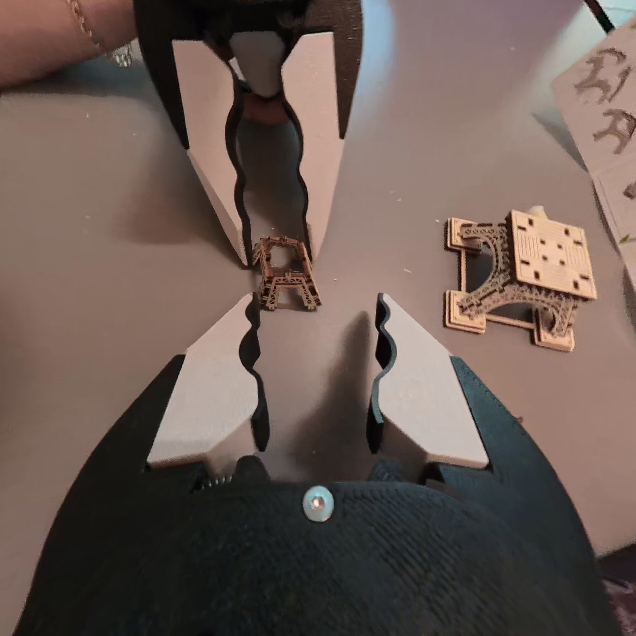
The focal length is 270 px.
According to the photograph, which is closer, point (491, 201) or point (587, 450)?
point (587, 450)

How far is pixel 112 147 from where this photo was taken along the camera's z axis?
0.187 meters

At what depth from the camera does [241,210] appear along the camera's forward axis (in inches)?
6.03

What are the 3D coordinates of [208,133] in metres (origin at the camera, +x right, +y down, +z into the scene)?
(-0.054, -0.090, 0.131)

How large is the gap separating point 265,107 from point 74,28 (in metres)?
0.139

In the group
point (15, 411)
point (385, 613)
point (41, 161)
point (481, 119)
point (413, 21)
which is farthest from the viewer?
point (413, 21)

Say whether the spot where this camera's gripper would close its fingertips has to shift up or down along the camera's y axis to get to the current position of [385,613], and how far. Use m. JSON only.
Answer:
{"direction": "down", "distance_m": 0.057}

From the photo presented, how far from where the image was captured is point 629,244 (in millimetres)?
199

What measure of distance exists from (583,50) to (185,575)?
0.526m

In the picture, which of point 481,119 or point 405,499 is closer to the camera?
point 405,499

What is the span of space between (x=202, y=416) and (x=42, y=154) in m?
0.232

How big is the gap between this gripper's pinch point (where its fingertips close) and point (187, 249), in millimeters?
88

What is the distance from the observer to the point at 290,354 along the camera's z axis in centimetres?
15.4

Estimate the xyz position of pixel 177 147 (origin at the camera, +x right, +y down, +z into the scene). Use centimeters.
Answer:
(-10.2, -12.3, 19.3)

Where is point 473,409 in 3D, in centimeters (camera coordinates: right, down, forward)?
(4.2, 2.5, 7.2)

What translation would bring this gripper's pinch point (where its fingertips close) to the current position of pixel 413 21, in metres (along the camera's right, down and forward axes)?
(0.100, -0.297, 0.127)

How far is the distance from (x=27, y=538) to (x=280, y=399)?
0.397 ft

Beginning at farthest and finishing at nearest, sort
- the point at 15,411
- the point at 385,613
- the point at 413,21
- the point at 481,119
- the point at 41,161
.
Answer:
the point at 413,21, the point at 481,119, the point at 41,161, the point at 15,411, the point at 385,613

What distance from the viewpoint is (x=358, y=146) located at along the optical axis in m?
0.213

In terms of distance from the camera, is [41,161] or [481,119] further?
[481,119]

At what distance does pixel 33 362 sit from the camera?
13.8 centimetres

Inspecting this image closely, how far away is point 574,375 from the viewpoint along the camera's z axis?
16.7 cm

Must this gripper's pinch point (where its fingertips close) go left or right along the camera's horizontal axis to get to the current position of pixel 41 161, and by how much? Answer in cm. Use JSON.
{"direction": "left", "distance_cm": 18.3}

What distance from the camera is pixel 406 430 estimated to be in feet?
0.218

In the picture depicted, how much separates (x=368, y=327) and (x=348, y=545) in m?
0.127

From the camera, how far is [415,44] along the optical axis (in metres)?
0.266

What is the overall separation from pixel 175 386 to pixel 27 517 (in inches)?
4.61
